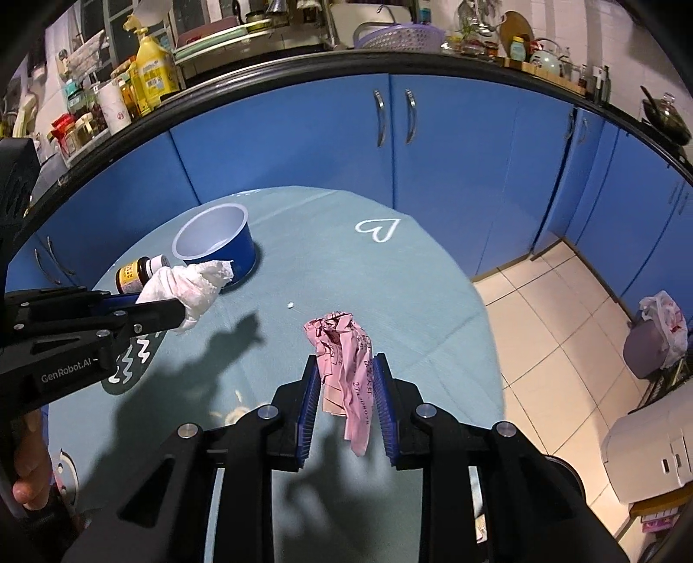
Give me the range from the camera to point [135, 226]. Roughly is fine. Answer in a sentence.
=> Along the camera's viewing axis, point [135, 226] is 14 inches out.
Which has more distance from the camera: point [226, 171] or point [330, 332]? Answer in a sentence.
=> Comparing point [330, 332] with point [226, 171], the object at greater depth is point [226, 171].
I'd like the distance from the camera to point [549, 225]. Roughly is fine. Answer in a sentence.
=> Point [549, 225] has a depth from the camera of 34 inches.
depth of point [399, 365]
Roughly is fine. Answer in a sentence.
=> The range from the camera to point [399, 365] is 7 inches.
